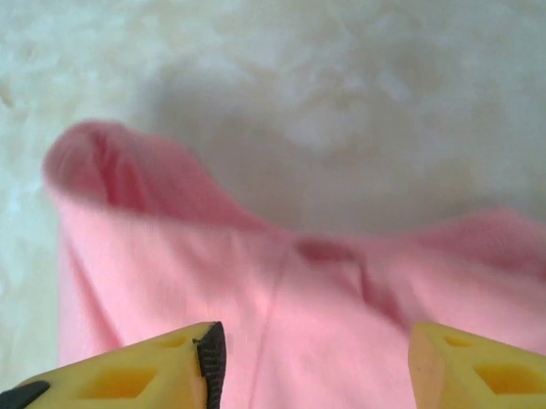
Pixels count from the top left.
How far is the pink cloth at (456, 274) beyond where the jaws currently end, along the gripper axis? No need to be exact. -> Estimated 3 centimetres.
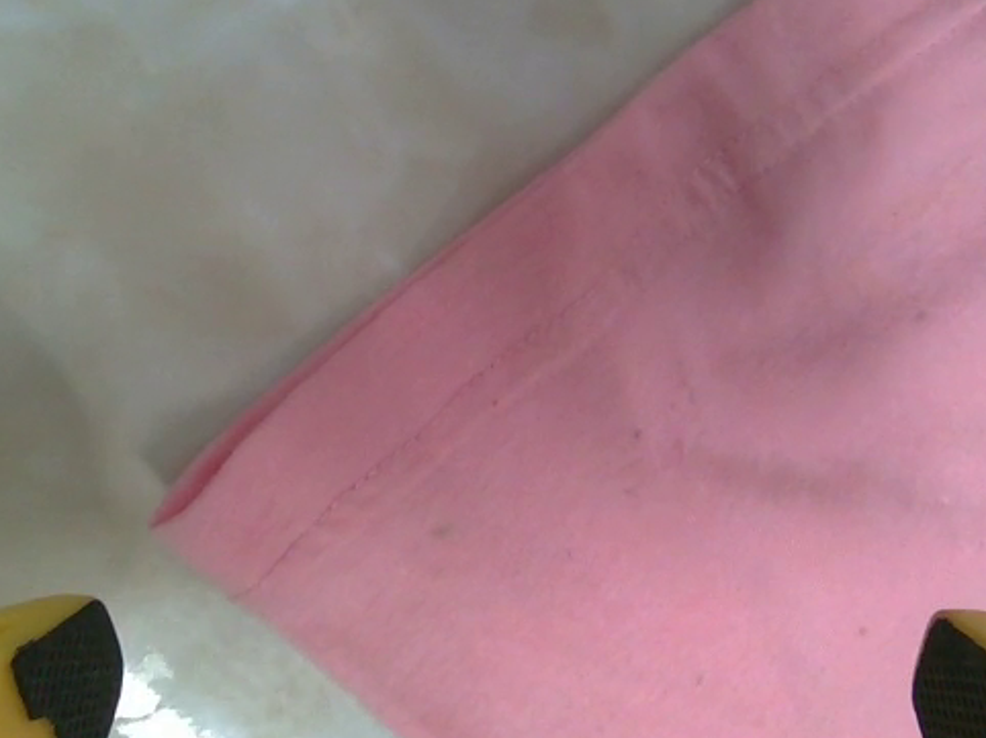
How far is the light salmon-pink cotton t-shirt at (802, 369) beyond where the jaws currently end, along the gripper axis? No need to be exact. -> Estimated 6 centimetres.
